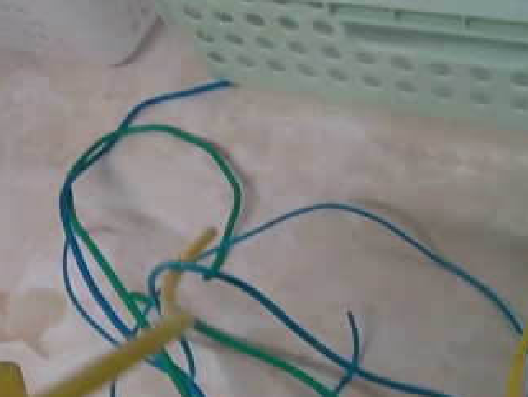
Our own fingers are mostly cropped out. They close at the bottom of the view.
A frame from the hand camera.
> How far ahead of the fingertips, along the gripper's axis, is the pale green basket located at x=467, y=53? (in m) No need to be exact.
Approx. 0.15 metres.
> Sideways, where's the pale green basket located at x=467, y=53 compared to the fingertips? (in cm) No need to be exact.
It's 6 centimetres right.
